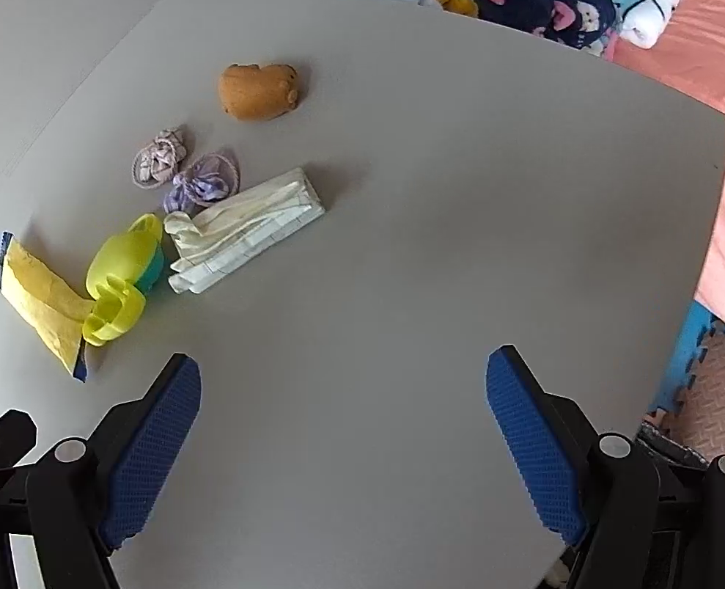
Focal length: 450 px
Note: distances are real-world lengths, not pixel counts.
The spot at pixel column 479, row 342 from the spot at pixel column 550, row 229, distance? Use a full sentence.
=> Taking depth into account, the spot at pixel column 479, row 342 and the spot at pixel column 550, row 229 are 5.8 cm apart.
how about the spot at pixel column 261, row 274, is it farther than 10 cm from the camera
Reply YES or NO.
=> YES
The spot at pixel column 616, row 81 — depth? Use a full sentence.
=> The distance between the lens and the spot at pixel column 616, row 81 is 19.2 cm.
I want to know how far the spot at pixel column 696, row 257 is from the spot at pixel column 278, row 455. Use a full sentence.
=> The vector from the spot at pixel column 696, row 257 to the spot at pixel column 278, row 455 has a length of 19.9 cm.
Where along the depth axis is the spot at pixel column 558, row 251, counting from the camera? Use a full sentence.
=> The z-distance from the camera to the spot at pixel column 558, row 251 is 17.7 cm.
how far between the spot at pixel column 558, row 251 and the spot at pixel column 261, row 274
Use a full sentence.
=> Between the spot at pixel column 558, row 251 and the spot at pixel column 261, row 274, the distance is 13.5 cm.
